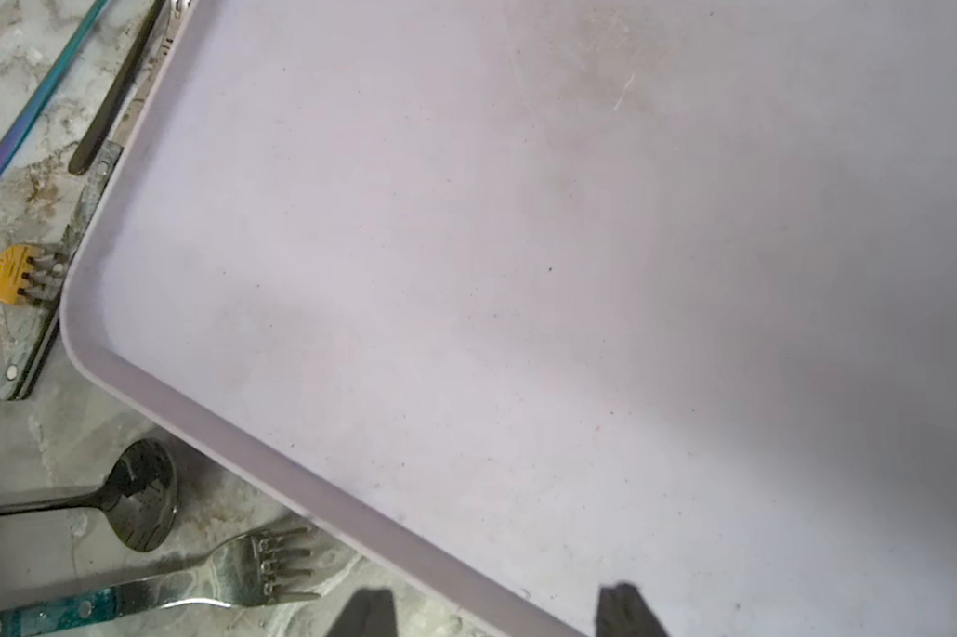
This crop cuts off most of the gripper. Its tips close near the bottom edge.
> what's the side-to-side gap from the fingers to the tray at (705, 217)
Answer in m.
Looks like 0.069 metres to the right.
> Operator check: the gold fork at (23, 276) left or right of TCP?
Left, judging by the image.
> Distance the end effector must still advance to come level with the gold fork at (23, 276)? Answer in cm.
It's 19.0 centimetres.
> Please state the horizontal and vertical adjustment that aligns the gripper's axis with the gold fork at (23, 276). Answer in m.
It's 0.220 metres to the left and 0.045 metres down.
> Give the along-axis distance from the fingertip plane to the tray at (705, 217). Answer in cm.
13.6 centimetres.
